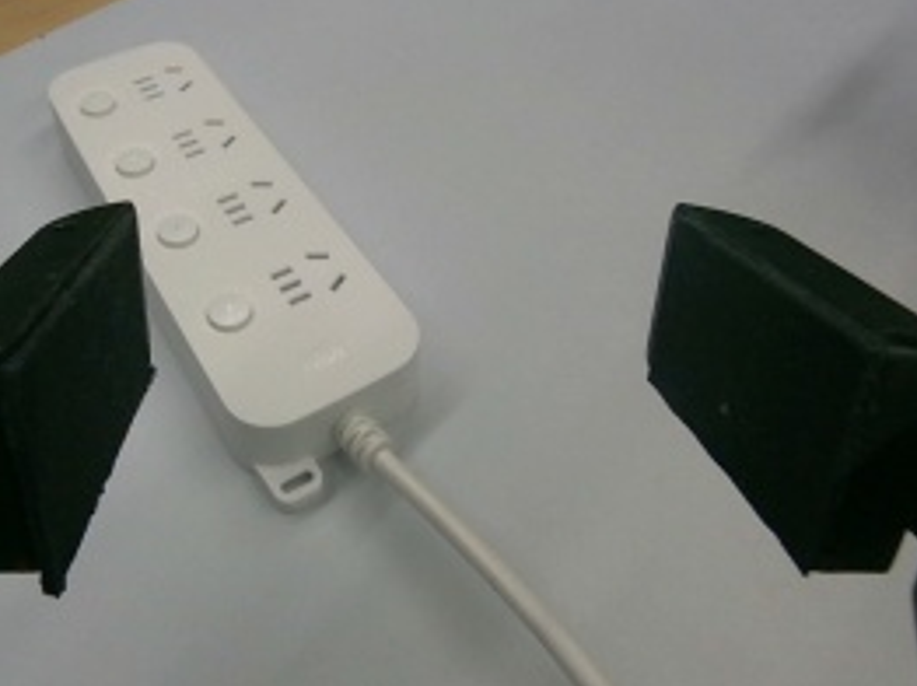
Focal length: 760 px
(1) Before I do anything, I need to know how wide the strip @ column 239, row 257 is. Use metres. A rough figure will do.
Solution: 0.07 m.
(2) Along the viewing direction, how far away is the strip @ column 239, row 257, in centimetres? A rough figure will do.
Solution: 26 cm.
